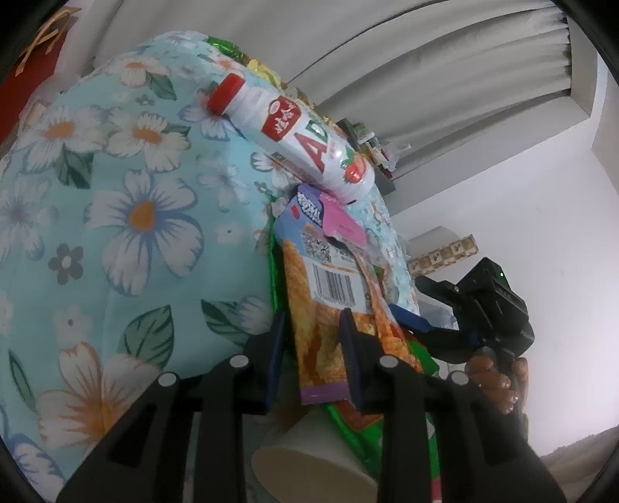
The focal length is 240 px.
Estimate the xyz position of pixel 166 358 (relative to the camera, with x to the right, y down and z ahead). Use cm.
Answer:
(-6.1, 4.2, 8.2)

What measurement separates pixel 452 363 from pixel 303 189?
21.0 cm

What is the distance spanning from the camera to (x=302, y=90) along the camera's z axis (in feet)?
3.006

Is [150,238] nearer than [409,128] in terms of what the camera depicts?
Yes

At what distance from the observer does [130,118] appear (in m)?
0.102

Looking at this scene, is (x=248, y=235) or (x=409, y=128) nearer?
(x=248, y=235)

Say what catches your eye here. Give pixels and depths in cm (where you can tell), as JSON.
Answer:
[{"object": "floral cloth", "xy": [116, 213], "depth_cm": 8.6}, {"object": "white drink bottle", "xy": [294, 136], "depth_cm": 19.0}, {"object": "paper cup", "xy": [310, 464]}, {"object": "green foil wrapper", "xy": [273, 271], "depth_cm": 15.4}, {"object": "cluttered shelf", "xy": [368, 136], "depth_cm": 114.0}, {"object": "grey curtain", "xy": [426, 77]}]

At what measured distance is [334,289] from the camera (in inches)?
6.45

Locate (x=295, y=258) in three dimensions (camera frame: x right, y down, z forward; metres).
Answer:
(-0.009, -0.001, 0.162)

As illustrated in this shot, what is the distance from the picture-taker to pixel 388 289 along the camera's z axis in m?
0.320

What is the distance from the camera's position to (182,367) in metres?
0.086

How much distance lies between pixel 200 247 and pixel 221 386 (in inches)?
3.09

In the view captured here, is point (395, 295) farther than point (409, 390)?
Yes

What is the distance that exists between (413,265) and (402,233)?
28.3 cm

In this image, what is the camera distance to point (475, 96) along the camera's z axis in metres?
1.001

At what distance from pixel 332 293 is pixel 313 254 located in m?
0.034

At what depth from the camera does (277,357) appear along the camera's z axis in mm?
91

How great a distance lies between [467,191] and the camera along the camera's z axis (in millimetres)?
1413
